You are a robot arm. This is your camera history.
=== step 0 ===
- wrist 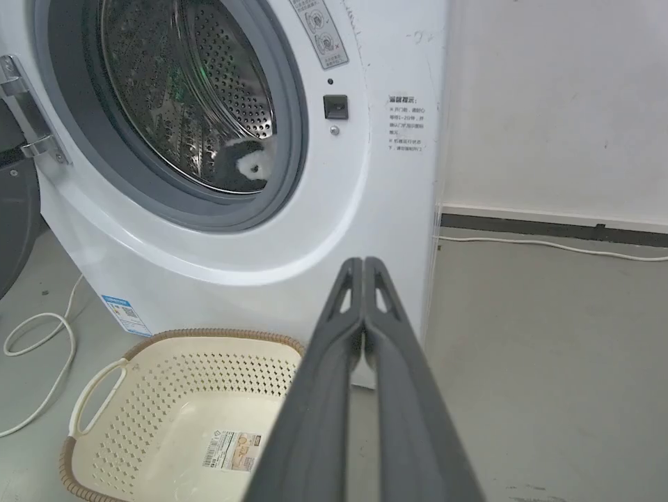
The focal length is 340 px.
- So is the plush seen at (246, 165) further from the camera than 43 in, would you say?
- no
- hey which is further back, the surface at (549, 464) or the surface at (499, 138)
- the surface at (499, 138)
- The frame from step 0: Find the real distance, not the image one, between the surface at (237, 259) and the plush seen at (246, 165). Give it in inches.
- approx. 7 in
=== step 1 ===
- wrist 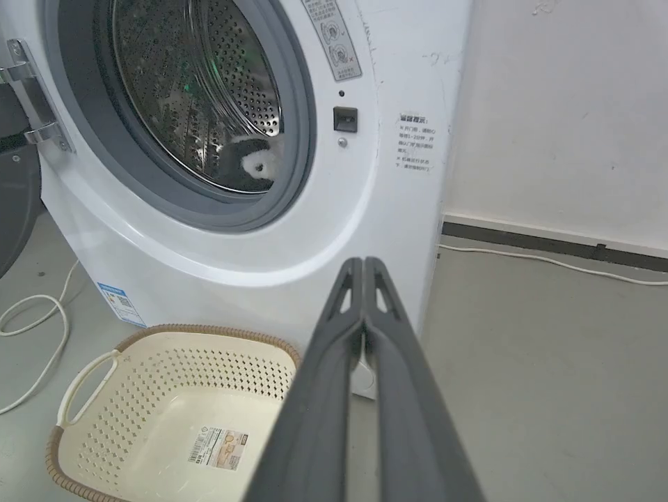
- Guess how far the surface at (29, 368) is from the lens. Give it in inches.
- approx. 27 in
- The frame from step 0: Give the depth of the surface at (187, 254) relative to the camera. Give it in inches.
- approx. 21 in
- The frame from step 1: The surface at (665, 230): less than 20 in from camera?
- no
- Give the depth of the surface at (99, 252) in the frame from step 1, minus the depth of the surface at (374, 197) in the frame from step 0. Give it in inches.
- 9 in
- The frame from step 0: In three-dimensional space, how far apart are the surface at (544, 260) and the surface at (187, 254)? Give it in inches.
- approx. 31 in
